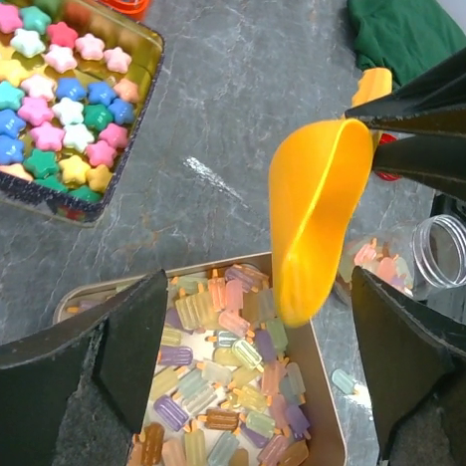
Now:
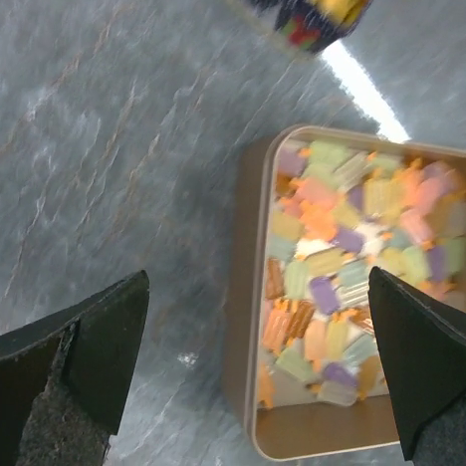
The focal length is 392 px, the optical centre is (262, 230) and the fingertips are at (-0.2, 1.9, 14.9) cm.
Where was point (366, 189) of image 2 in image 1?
[178, 308]
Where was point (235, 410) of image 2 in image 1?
out of view
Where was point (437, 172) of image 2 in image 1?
[236, 274]
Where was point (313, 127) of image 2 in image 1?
[88, 288]
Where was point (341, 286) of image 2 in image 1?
[183, 399]
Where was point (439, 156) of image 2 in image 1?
[233, 261]
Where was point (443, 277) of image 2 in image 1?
[276, 354]
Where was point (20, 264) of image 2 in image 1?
out of view
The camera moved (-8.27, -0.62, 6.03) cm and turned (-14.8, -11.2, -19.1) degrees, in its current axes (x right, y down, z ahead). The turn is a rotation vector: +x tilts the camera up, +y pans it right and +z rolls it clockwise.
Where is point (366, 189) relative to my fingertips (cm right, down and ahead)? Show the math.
Match in image 1: (178, 308)
Lens distortion: small
With the camera's turn undone = (178, 308) rotated by (14.8, 11.2, 19.1) degrees = (252, 188)
Parallax in x = 252 − 366 = -114 px
Pixels from centre = 252 − 262 = -10 px
Depth = (focal length × move right − pixels from centre × move ahead) / parallax = (392 × (-8.27) − (-10) × 6.03) / (-114) = (-3241.84 − (-60.3)) / (-114) = -3181.54 / (-114) = 27.9 cm
Right of the camera = (x − centre x) × depth / focal length = (366 − 262) × 27.9 / 392 = 7.4 cm
Down from the camera = (y − centre y) × depth / focal length = (189 − 230) × 27.9 / 392 = -2.9 cm
From the fingertips = (right, down, depth) − fingertips = (7.4, -2.9, 27.9) − (-0.2, 1.9, 14.9) = (7.6, -4.8, 13.0) cm
Between the fingers? no
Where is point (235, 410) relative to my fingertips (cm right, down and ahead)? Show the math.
Match in image 1: out of view, so can't triangulate
Depth by eye ≈ 22.9 cm
Right of the camera = (x − centre x) × depth / focal length = (235 − 262) × 22.9 / 392 = -1.6 cm
Down from the camera = (y − centre y) × depth / focal length = (410 − 230) × 22.9 / 392 = 10.5 cm
From the fingertips = (right, down, depth) − fingertips = (-1.6, 10.5, 22.9) − (-0.2, 1.9, 14.9) = (-1.4, 8.6, 8.0) cm
Between the fingers? no
